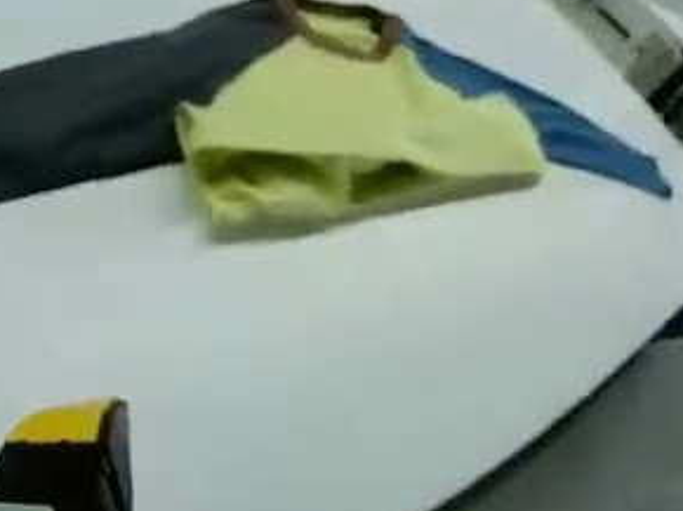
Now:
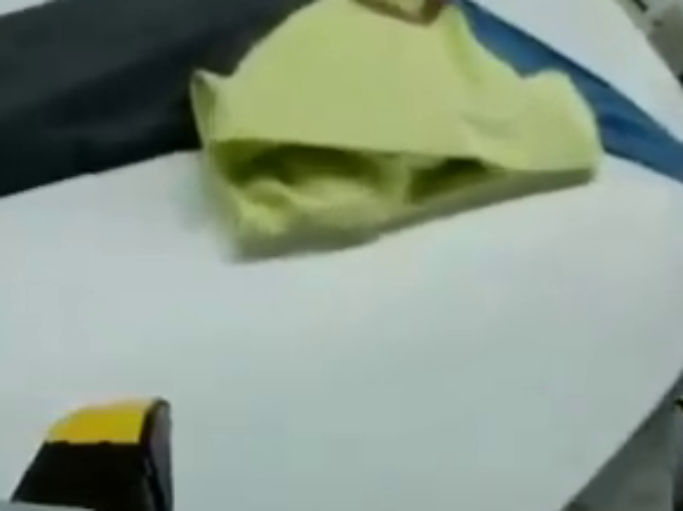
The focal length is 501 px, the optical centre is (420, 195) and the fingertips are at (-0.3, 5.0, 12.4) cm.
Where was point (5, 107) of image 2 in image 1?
[25, 132]
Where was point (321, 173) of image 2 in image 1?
[277, 174]
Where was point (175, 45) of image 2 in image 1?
[164, 85]
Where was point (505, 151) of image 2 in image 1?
[442, 159]
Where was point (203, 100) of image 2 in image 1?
[185, 124]
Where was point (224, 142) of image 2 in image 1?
[199, 151]
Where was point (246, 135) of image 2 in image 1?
[215, 144]
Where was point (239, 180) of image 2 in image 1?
[212, 182]
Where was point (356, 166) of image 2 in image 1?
[305, 169]
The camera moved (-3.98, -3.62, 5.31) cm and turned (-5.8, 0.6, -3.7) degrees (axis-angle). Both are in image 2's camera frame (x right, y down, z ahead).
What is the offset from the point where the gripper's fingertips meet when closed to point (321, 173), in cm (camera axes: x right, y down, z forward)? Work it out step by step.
Match in image 1: (277, 174)
Lens distortion: small
Without the rotation = (277, 174) rotated by (5.8, -0.6, 3.7) degrees = (273, 113)
Disparity in y = 113 - 173 = -60 px
Pixels from centre = 113 - 195 = -82 px
Depth = (focal length * move down - pixels from centre * move ahead) / disparity = (501 * (-3.62) - (-82) * 5.31) / (-60) = (-1813.62 - (-435.42)) / (-60) = -1378.2 / (-60) = 23.0 cm
Right of the camera = (x - centre x) * depth / focal length = (321 - 420) * 23.0 / 501 = -4.5 cm
Down from the camera = (y - centre y) * depth / focal length = (173 - 195) * 23.0 / 501 = -1.0 cm
Offset = (right, down, depth) - fingertips = (-4.5, -1.0, 23.0) - (-0.3, 5.0, 12.4) = (-4.2, -6.0, 10.6) cm
Between the fingers? no
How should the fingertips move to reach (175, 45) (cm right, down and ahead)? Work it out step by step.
Match in image 1: (164, 85)
Lens distortion: noticeable, but triangulation still works here
Without the rotation = (164, 85) rotated by (5.8, -0.6, 3.7) degrees = (159, 12)
Disparity in y = 12 - 45 = -33 px
Pixels from centre = 12 - 195 = -183 px
Depth = (focal length * move down - pixels from centre * move ahead) / disparity = (501 * (-3.62) - (-183) * 5.31) / (-33) = (-1813.62 - (-971.73)) / (-33) = -841.89 / (-33) = 25.5 cm
Right of the camera: about -14.2 cm
Down from the camera: about -8.6 cm
Offset = (right, down, depth) - fingertips = (-14.2, -8.6, 25.5) - (-0.3, 5.0, 12.4) = (-13.9, -13.6, 13.1) cm
Between the fingers? no
